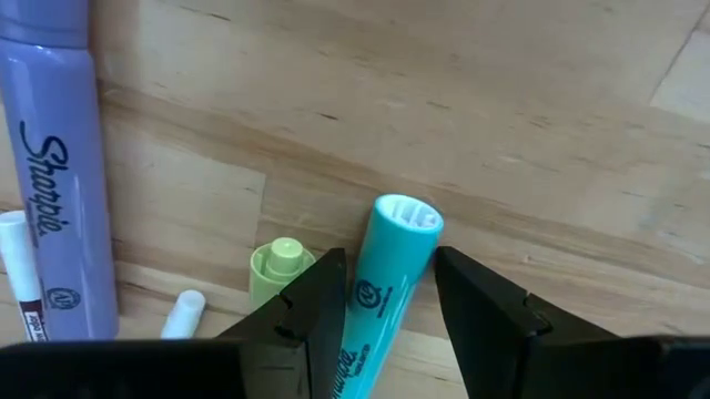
In order to be centred horizontally, the purple marker at column 56, row 190 would have to be shifted to the right.
For the purple marker at column 56, row 190 to get to the teal marker at column 382, row 290, it must be dragged across the image to the right.
With respect to the yellow-green marker at column 275, row 266, the teal marker at column 382, row 290 is positioned to the right in the frame.
Sliding the purple marker at column 56, row 190 over to the teal marker at column 382, row 290 would move it in the image in this vertical direction: down.
